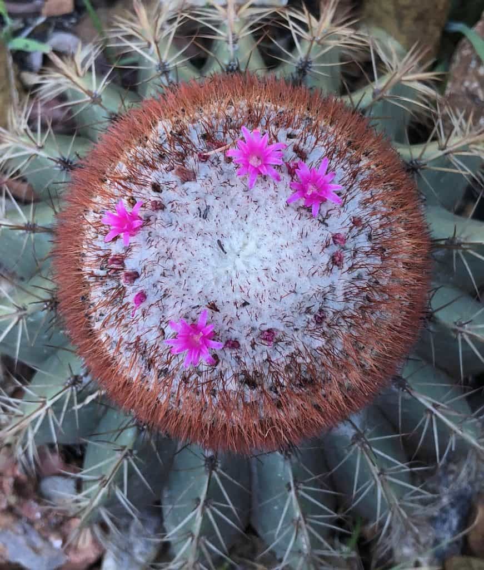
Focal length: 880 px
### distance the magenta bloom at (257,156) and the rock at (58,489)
203 millimeters

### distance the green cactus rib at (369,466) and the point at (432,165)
101 millimeters

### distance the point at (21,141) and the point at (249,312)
119 millimeters

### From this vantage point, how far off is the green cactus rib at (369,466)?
286 millimeters

